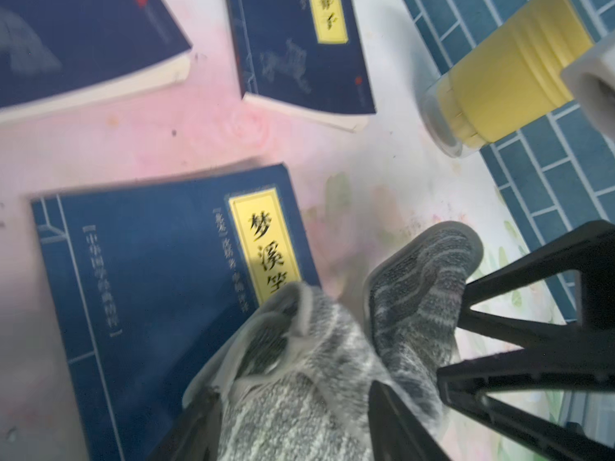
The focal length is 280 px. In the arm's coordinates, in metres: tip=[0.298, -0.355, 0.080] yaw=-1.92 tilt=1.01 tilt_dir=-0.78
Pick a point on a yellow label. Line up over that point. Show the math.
Yellow label: pixel (263, 232)
Spot straight below the gripper: (225, 378)
Offset right in the image: about 0.009 m
Offset up in the image: about 0.074 m
Image right, in the arm's axes = (cos(yaw), sin(yaw)) = (cos(-1.92), sin(-1.92)) = (-0.342, -0.940)
Image up, in the arm's axes = (-sin(yaw), cos(yaw)) = (0.940, -0.342)
Move = offset right * image right + offset up * image up = 0.009 * (-0.342, -0.940) + 0.074 * (0.940, -0.342) = (0.066, -0.034) m
Goal = tip + move = (0.298, -0.355) + (0.066, -0.034) = (0.364, -0.389) m
Distance to move = sqrt(0.066^2 + (-0.034)^2) = 0.074 m
Lined up before the move (within 0.02 m)? 0.074 >= 0.02, so no
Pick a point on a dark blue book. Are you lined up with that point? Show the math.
Dark blue book: pixel (301, 67)
Spot straight below the gripper: (225, 378)
Offset right in the image: about 0.039 m
Offset up in the image: about 0.226 m
Image right, in the arm's axes = (cos(yaw), sin(yaw)) = (cos(-1.92), sin(-1.92)) = (-0.342, -0.940)
Image up, in the arm's axes = (-sin(yaw), cos(yaw)) = (0.940, -0.342)
Move = offset right * image right + offset up * image up = 0.039 * (-0.342, -0.940) + 0.226 * (0.940, -0.342) = (0.199, -0.114) m
Goal = tip + move = (0.298, -0.355) + (0.199, -0.114) = (0.497, -0.469) m
Distance to move = sqrt(0.199^2 + (-0.114)^2) = 0.229 m
Lined up (within 0.02 m)? 0.229 >= 0.02, so no
